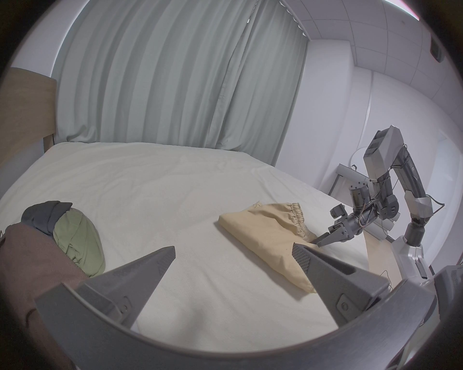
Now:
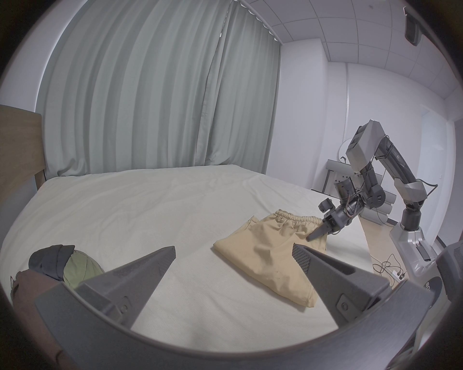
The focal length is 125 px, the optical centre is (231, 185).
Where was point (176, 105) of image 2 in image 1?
[195, 84]
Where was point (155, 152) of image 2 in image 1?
[167, 128]
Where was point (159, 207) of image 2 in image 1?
[164, 178]
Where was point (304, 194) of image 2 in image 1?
[311, 192]
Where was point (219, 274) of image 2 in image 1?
[218, 251]
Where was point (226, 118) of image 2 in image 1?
[243, 105]
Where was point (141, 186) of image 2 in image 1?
[150, 158]
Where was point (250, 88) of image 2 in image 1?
[272, 78]
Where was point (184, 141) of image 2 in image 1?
[198, 121]
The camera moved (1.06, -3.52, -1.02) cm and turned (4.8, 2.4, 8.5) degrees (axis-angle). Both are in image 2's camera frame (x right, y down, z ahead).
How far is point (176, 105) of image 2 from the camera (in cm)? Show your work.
Match in image 1: (195, 84)
Lens distortion: too large to triangulate
Depth: about 95.4 cm
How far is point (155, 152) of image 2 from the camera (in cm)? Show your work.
Match in image 1: (167, 128)
Lens distortion: too large to triangulate
Depth: about 98.5 cm
